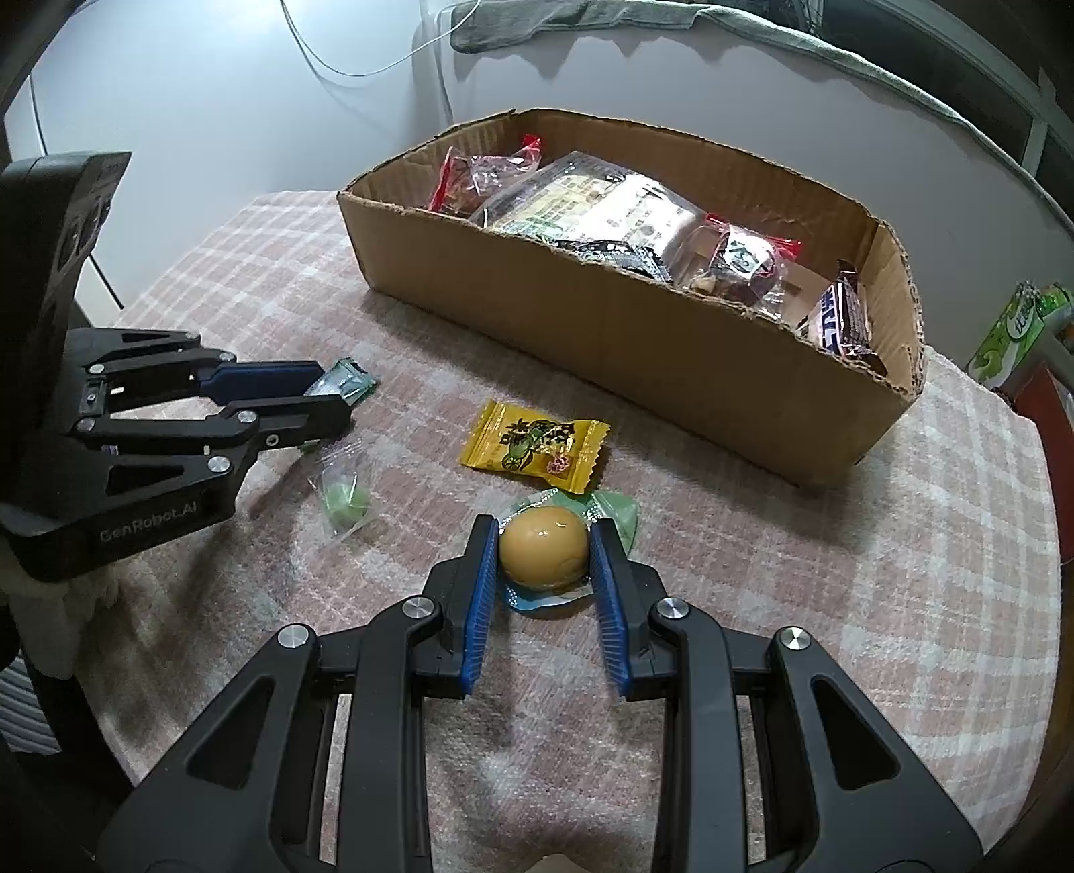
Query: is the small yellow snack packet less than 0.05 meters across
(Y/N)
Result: Y
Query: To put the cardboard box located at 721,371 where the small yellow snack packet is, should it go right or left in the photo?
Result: left
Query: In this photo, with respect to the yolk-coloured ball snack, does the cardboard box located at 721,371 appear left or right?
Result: right
